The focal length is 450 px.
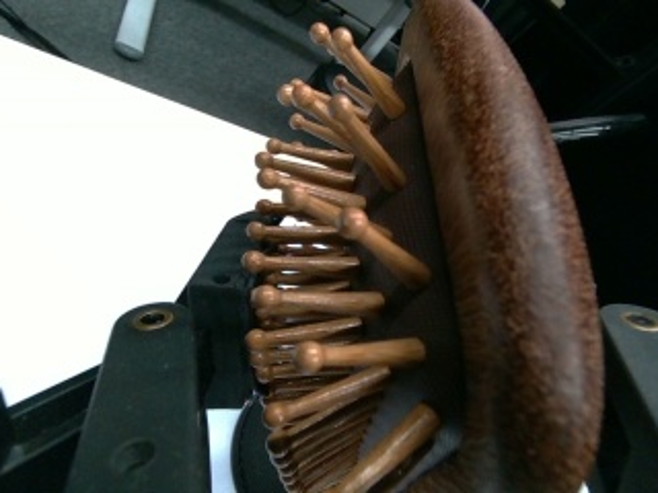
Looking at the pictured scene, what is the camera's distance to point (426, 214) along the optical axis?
7.2 cm

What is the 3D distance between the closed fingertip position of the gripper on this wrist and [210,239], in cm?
18.5

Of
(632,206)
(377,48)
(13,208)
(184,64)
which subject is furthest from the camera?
(377,48)

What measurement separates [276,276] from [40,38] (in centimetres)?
128.5

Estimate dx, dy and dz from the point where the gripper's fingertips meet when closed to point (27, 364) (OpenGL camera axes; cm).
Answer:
(-14.0, -4.8, -8.0)

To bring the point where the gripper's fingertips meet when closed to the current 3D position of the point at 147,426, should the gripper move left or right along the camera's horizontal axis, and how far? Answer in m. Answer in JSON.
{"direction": "left", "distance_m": 0.037}

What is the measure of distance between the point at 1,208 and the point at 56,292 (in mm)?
49

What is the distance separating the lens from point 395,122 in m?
0.084

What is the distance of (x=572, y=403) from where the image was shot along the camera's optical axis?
0.048m

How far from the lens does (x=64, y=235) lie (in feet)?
0.743

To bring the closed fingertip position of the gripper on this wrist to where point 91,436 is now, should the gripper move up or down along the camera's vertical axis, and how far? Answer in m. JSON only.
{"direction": "down", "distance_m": 0.022}

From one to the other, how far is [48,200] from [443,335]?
0.233 meters

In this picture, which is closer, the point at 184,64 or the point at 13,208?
the point at 13,208

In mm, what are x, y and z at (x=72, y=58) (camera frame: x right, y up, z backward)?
(-620, 457, -1096)

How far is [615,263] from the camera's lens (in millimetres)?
1138

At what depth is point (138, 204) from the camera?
10.19 inches

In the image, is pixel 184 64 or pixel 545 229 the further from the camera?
pixel 184 64

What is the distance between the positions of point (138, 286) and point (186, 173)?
0.106 metres

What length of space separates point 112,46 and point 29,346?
1.220 m

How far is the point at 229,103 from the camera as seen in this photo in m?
1.323

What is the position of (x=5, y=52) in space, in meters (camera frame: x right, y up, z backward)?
(-0.199, 0.120, -0.279)

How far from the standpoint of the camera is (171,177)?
0.305 meters

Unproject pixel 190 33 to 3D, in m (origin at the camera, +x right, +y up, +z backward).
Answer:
(-0.424, 0.652, -1.375)

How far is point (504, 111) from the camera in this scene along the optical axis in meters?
0.058

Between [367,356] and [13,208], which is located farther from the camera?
[13,208]

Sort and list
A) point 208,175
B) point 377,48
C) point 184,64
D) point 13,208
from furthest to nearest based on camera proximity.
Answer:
1. point 377,48
2. point 184,64
3. point 208,175
4. point 13,208
